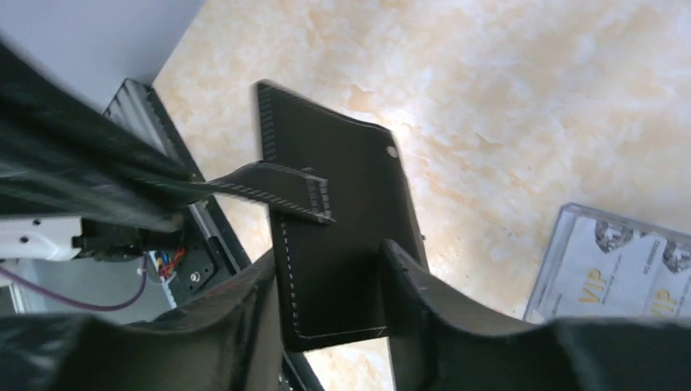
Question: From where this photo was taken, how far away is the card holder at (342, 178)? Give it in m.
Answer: 0.150 metres

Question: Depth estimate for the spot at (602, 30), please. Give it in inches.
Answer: 11.4 inches

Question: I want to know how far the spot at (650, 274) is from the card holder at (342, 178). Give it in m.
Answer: 0.242 metres

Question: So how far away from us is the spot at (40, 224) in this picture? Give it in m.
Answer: 0.357 metres

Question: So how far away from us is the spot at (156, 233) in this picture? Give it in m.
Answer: 0.476 metres

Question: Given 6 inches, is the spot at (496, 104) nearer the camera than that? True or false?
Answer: False

